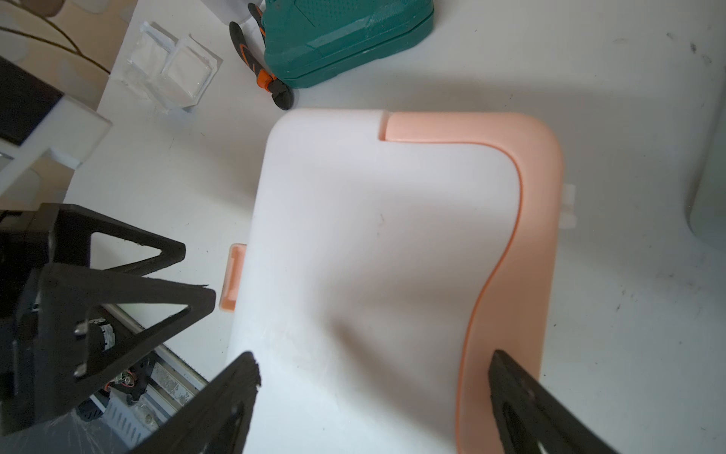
shallower of the point at (95, 375) and the point at (508, 251): The point at (508, 251)
the point at (657, 426) depth (from camera): 7.9 inches
the point at (663, 311) depth (from camera): 8.1 inches
less depth (the point at (395, 299) vs the point at (651, 203)): The point at (395, 299)
camera-to-point at (425, 232) distance: 4.5 inches
